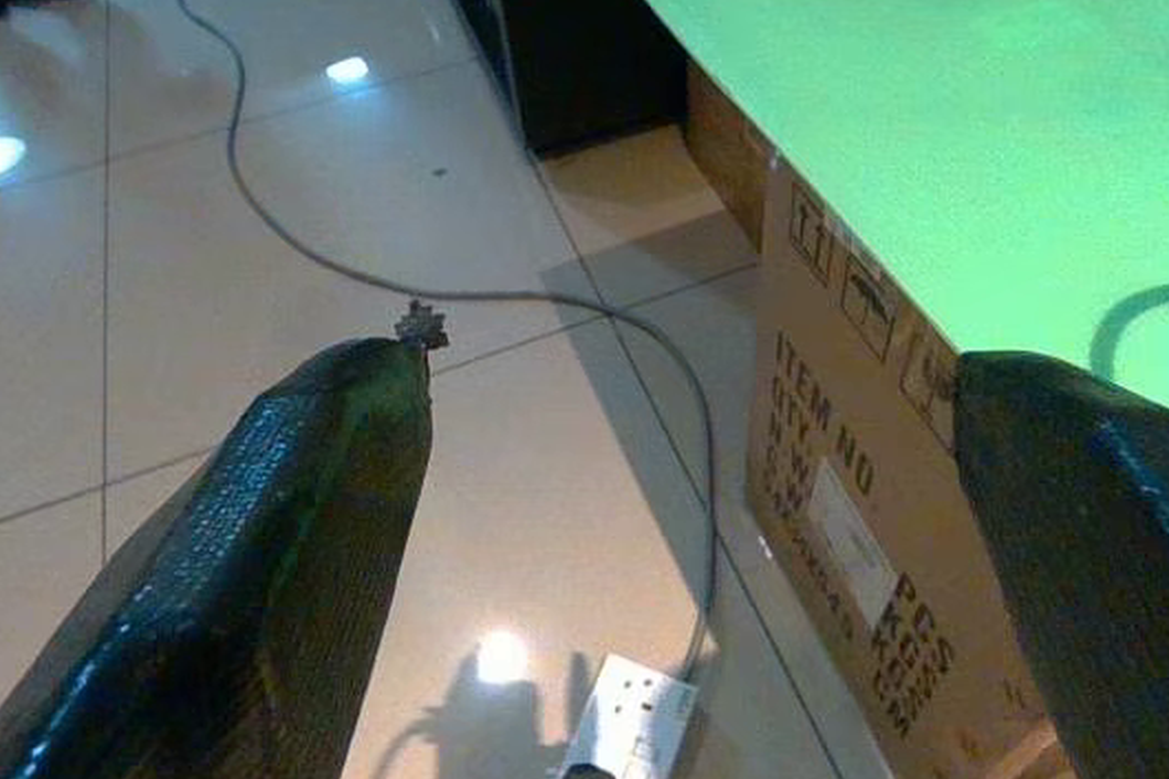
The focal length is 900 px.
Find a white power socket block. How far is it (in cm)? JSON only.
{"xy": [638, 713], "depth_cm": 67.9}
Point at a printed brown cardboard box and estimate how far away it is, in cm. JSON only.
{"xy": [863, 510], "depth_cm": 56.4}
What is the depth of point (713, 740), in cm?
69.4
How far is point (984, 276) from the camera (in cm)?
27.7
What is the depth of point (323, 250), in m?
1.020
